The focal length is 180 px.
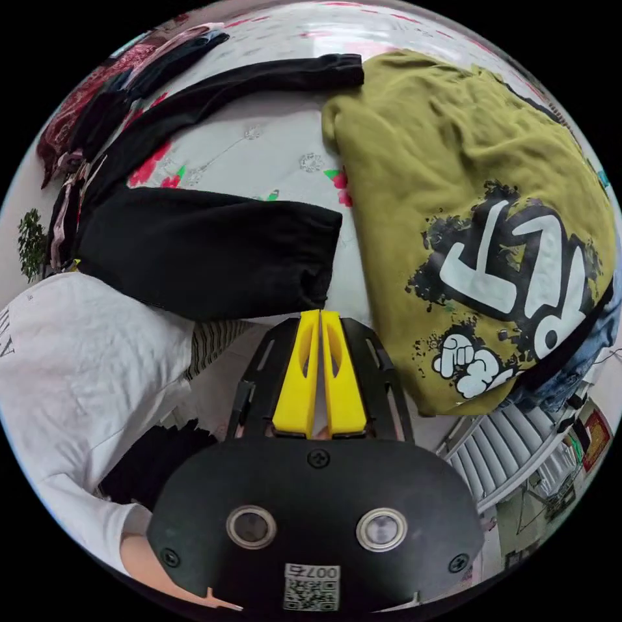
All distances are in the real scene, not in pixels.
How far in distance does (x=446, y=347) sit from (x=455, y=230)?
137mm

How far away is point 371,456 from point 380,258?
199mm

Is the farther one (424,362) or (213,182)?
(213,182)

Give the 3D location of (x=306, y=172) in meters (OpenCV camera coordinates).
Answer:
(-0.007, -0.186, 0.203)

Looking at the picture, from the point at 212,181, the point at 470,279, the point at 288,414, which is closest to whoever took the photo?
the point at 288,414

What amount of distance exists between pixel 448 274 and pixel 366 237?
10.6 centimetres

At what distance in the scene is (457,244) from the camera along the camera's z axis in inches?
6.38

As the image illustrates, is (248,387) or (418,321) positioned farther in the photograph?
(418,321)

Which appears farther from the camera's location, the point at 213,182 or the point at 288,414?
the point at 213,182

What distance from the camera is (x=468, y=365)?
0.468ft

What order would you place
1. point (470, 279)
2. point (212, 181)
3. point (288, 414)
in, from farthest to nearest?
point (212, 181)
point (470, 279)
point (288, 414)

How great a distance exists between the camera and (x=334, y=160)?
7.65 inches

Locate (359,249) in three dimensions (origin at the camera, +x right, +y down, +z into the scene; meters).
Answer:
(0.060, -0.076, 0.214)

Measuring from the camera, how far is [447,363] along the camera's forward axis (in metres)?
0.162

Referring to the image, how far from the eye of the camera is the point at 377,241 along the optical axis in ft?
0.638

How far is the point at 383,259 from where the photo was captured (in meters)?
0.198

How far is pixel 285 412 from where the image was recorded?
0.062 m

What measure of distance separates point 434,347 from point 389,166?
220 millimetres

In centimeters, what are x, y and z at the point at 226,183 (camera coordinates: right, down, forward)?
(-12.8, -19.3, 22.0)

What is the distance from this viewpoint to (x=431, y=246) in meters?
0.180

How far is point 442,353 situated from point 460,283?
82 millimetres

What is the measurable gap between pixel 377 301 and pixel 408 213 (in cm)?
11.5

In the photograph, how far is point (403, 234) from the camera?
7.38 inches
